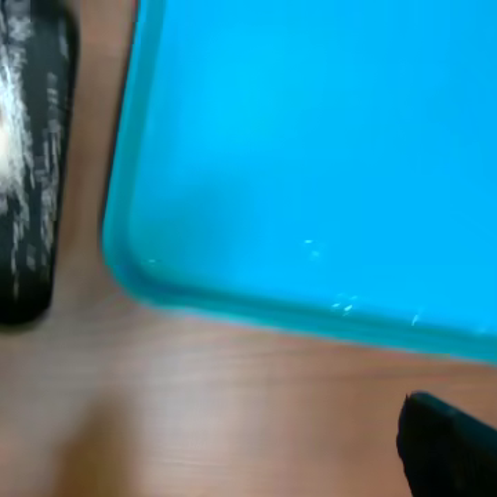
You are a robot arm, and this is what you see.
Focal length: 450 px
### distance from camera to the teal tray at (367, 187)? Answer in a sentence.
The picture puts the teal tray at a depth of 294 millimetres.

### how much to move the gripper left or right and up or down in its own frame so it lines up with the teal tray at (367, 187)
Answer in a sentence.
The alignment correction needed for the teal tray at (367, 187) in the tool frame is 120 millimetres right and 20 millimetres down.

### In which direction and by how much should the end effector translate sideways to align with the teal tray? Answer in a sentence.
Measured left/right from the fingertips, the teal tray sits 120 millimetres right.

